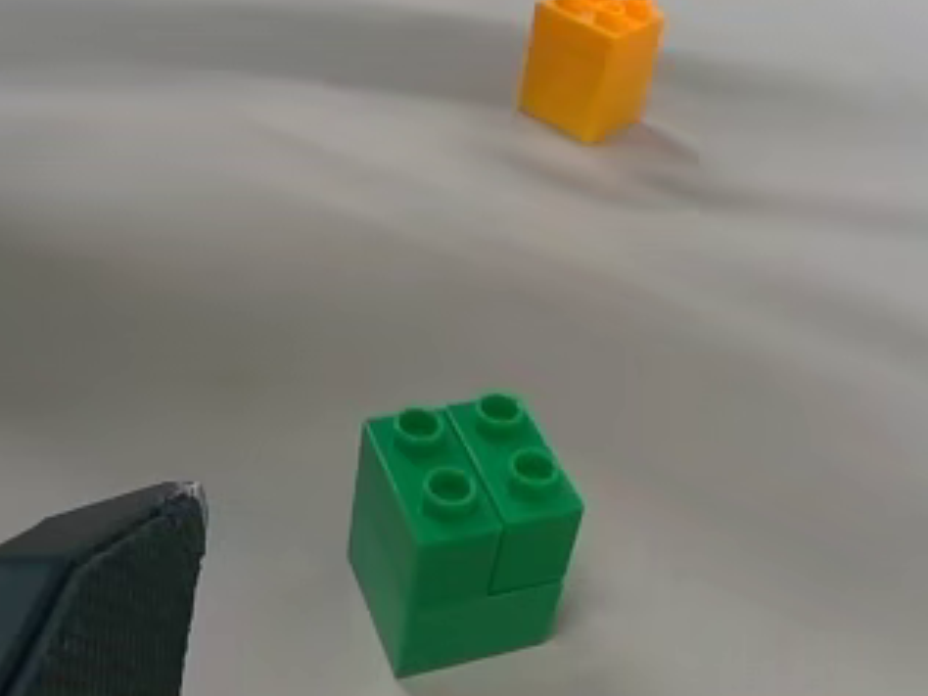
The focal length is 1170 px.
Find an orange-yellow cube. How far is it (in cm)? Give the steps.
Pixel: (591, 33)
Edge pixels: (530, 43), (650, 73)
Size in pixels = √((650 − 530)² + (73 − 43)²) = 124 px
Actual size ≈ 4.0 cm
Depth = focal length × actual size / size in pixels = 1170 × 4.0 / 124 = 37.7 cm
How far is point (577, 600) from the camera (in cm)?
23.5
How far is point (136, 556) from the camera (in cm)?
8.5
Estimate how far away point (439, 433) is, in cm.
20.7
